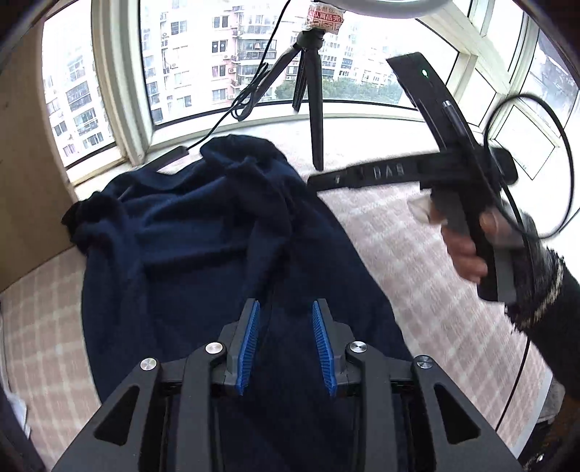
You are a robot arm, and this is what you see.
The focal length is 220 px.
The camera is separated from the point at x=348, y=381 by 6.3cm.
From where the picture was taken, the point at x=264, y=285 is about 18.8cm away.
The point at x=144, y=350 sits 13.6cm from the camera.
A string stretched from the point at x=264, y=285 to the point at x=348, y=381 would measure 13.2cm.
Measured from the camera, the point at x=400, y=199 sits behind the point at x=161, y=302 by 12.1cm.
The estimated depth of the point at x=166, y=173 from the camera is 25.6cm.
